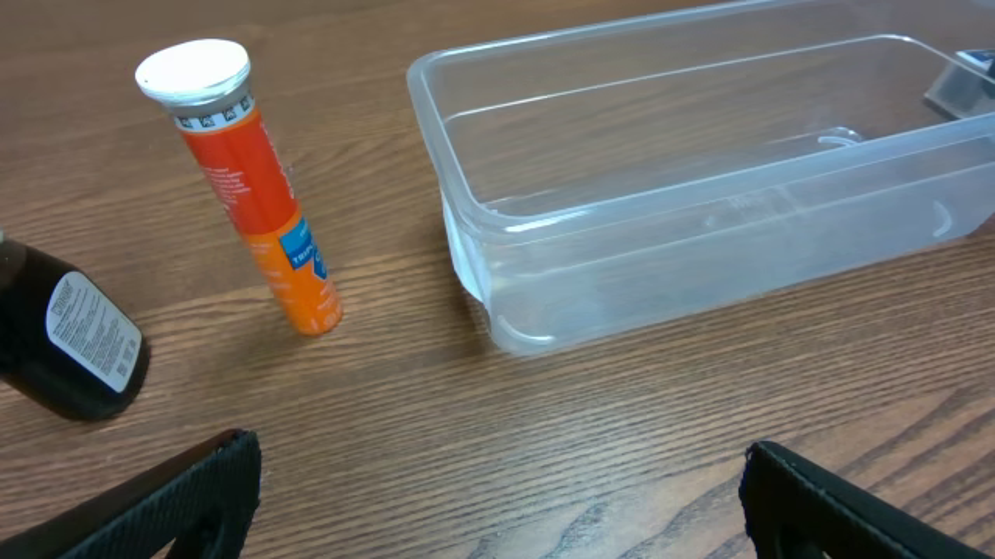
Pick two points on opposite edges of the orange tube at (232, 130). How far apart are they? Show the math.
Actual size ≈ 12.0 cm
Endpoints: (177, 45), (335, 289)
Apparent size = √((335 − 177)² + (289 − 45)²) = 291 px
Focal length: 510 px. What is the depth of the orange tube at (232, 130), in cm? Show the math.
Distance = focal length × actual size ÷ apparent size = 510 × 12.0 ÷ 291 = 21.0 cm
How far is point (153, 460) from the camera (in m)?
0.219
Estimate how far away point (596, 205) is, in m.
0.173
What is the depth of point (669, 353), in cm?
24.8
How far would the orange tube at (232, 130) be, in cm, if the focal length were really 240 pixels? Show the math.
Distance = focal length × actual size ÷ apparent size = 240 × 12.0 ÷ 291 = 9.9 cm
